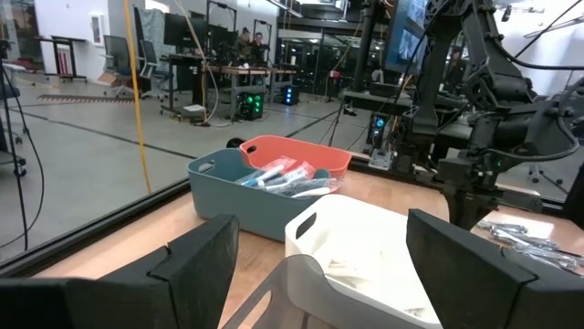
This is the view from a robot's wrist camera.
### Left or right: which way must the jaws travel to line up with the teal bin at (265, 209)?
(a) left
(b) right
a

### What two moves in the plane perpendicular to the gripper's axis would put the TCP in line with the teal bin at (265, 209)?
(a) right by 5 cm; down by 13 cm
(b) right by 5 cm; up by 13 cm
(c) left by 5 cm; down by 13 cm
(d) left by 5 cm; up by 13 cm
c

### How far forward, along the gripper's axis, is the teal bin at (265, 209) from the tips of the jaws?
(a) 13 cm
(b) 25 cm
b

